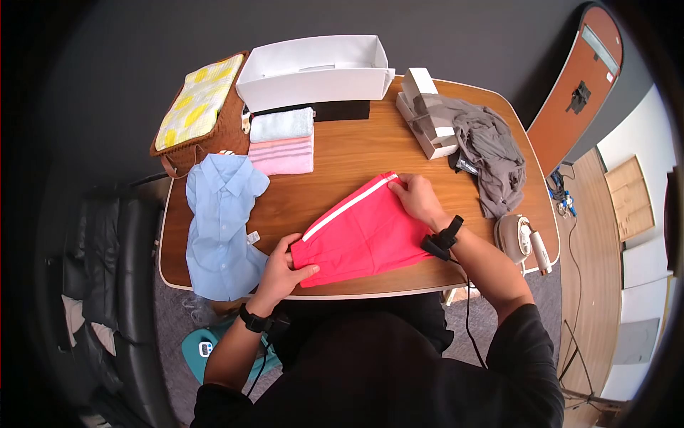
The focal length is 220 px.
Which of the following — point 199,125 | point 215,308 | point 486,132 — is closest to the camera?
point 199,125

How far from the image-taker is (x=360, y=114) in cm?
57.8

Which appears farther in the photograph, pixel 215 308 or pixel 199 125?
pixel 215 308

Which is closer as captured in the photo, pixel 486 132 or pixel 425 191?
pixel 425 191

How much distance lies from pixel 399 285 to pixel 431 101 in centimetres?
47.5

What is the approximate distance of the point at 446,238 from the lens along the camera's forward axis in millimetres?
391

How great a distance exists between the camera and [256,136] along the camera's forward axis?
21.08 inches

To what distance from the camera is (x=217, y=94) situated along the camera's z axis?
16.13 inches

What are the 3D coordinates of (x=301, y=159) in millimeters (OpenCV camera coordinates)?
(-120, -155, 527)

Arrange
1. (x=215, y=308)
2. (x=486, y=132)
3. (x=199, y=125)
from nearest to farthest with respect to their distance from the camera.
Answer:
(x=199, y=125), (x=486, y=132), (x=215, y=308)

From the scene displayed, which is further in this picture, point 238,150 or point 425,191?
point 238,150

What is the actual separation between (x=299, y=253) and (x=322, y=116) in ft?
1.281

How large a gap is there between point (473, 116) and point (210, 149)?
27.71 inches

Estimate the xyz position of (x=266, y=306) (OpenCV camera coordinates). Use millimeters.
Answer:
(-154, 158, 365)

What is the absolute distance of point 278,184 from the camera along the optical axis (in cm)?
54.4

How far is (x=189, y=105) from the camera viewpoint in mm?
409

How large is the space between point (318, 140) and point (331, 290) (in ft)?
1.303

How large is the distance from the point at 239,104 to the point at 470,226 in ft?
2.211

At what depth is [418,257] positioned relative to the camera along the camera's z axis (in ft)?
1.553

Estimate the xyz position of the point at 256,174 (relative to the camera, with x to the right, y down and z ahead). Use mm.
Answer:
(-223, -113, 489)

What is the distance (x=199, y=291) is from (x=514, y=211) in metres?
0.883

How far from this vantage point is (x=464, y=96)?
0.596 meters

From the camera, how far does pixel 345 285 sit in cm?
46.3
